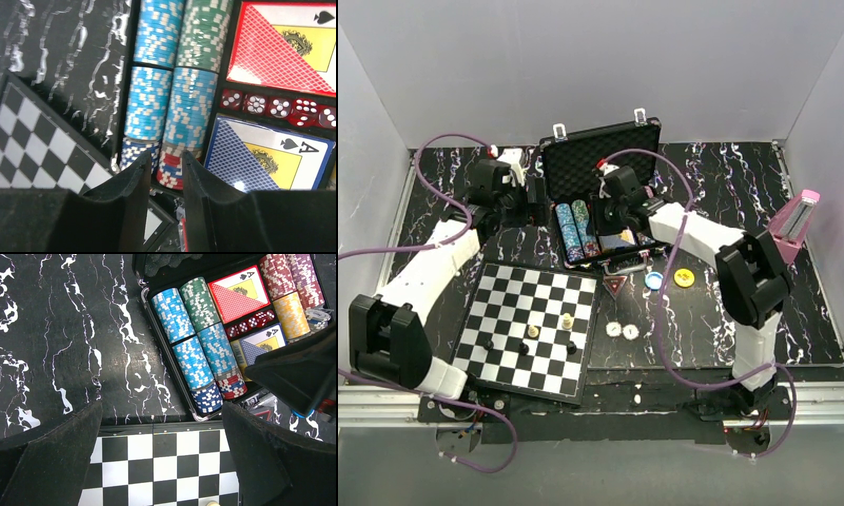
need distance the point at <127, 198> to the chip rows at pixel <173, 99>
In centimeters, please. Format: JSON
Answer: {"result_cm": 13.0}
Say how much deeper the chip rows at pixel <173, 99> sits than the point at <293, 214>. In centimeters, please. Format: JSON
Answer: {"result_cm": 15.2}
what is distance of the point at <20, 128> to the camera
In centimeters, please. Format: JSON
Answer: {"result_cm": 29.7}
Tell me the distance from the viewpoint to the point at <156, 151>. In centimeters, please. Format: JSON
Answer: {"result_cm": 20.8}
